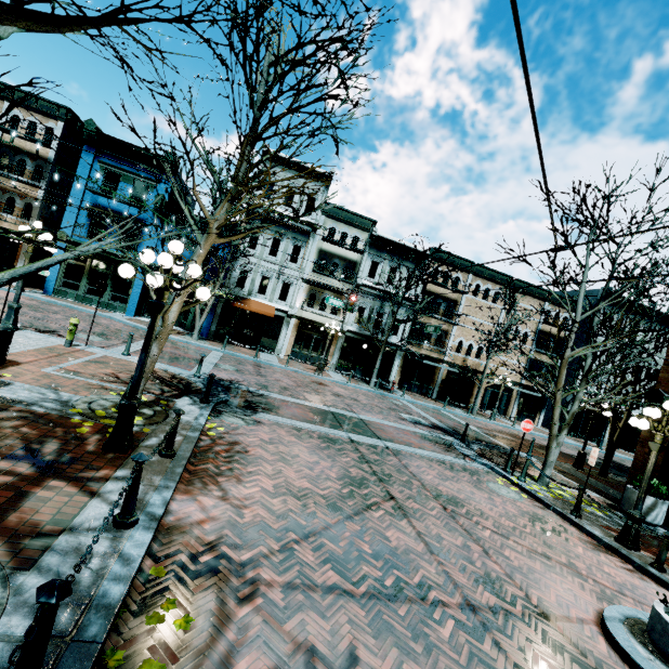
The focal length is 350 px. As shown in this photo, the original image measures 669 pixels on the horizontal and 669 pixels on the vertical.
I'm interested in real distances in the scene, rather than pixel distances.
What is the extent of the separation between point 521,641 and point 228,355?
18.5 metres

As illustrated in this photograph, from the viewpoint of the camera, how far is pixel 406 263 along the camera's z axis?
27.7 metres

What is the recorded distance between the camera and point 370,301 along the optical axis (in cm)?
2732

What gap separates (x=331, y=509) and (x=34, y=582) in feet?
14.0

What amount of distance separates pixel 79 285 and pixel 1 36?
986 inches

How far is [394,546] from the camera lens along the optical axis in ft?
18.9

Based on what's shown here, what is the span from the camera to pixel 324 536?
17.8ft

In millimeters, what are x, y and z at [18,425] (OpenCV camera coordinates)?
(-5267, 1519, 5721)

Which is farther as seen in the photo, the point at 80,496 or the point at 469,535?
the point at 469,535

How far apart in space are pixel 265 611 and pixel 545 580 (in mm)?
5176

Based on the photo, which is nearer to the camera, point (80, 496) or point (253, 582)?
point (253, 582)

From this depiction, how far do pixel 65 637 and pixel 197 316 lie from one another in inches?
795

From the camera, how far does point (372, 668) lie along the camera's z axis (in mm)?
3468

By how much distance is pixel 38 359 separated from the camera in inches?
366

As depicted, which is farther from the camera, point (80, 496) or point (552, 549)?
point (552, 549)

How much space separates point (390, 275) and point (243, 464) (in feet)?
75.0

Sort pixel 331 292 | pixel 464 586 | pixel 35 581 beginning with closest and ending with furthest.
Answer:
pixel 35 581 → pixel 464 586 → pixel 331 292

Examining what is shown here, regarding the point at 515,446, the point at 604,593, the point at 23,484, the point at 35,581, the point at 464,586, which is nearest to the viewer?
the point at 35,581

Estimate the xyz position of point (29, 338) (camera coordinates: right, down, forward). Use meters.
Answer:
(-9.79, 0.11, 11.03)

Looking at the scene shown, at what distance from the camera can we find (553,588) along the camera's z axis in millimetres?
5932

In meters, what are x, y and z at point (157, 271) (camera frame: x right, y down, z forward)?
(-2.70, -0.97, 5.26)

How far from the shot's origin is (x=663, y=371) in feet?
39.7

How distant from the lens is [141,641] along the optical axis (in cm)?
305
